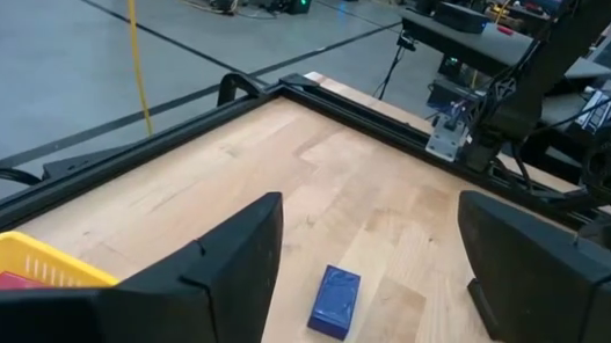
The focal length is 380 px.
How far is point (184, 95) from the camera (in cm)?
226.6
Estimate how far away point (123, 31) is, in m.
2.822
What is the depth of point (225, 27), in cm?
355.6
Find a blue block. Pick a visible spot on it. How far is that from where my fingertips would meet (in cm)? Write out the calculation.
Where the fingertips would meet: at (369, 204), depth: about 11.0 cm
Blue block: at (334, 299), depth: about 33.1 cm
Forward = object depth - fingertip depth = 33.1 - 11.0 = 22.1 cm
Right of the fingertips: about -1.0 cm
Down from the fingertips: about 12.3 cm
Straight-line distance = sqrt(forward^2 + right^2 + down^2) = sqrt(22.1^2 + (-1.0)^2 + 12.3^2) = 25.3 cm
